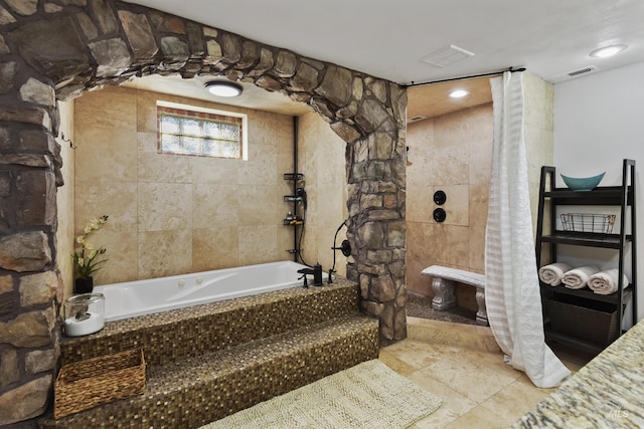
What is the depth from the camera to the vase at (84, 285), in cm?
284.6
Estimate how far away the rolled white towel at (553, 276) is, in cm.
255.8
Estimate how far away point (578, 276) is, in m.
2.430
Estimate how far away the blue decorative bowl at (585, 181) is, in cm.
248.0
